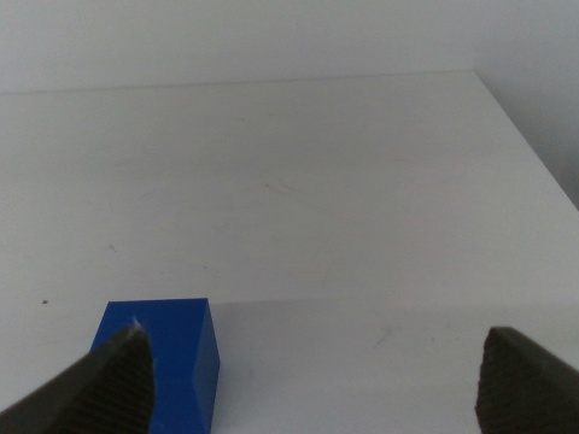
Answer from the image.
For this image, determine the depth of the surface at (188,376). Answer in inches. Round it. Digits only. 10
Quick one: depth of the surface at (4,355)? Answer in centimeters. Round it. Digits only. 33
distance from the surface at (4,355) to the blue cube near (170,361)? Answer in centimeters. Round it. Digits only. 14
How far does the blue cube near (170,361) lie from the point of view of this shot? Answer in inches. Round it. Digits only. 10
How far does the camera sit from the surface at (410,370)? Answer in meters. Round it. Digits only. 0.31
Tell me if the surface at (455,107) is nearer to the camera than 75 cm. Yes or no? yes
